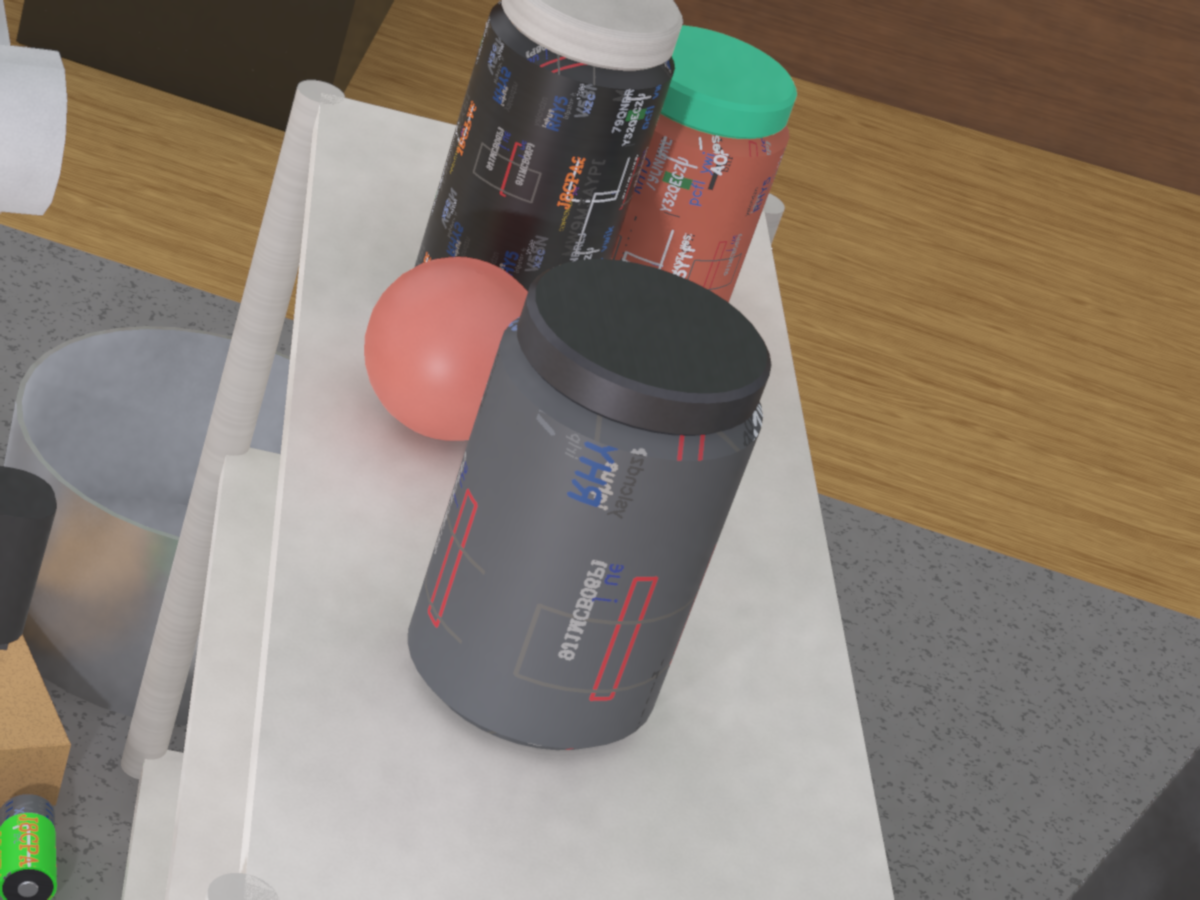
| straight-line distance the jar near (588, 503) to the battery near (27, 849) | 0.566 m |
| the jar near (588, 503) width estimate | 0.080 m |
| the jar near (588, 503) overall length | 0.151 m |
| camera-to-ball distance | 0.968 m |
| camera-to-jar near (588, 503) distance | 0.822 m |
